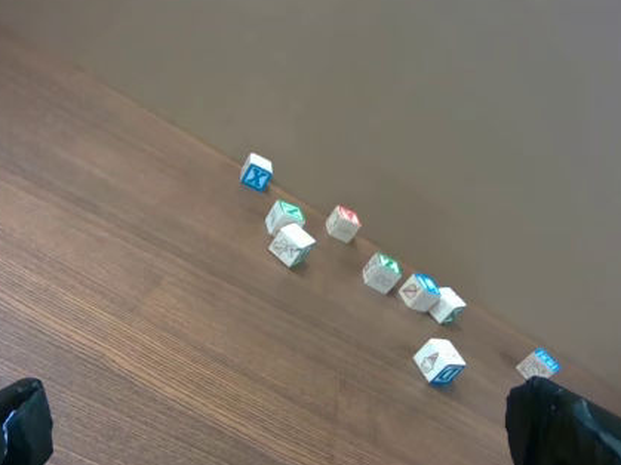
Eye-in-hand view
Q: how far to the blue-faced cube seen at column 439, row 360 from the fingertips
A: 38.8 cm
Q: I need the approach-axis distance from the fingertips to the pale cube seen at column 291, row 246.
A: 35.1 cm
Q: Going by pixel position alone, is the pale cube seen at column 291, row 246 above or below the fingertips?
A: above
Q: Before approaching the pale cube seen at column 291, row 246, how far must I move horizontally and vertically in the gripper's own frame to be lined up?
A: right: 0.3 cm and down: 14.9 cm
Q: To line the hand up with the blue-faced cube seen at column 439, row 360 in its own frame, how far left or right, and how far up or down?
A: right: 14.1 cm and down: 23.0 cm
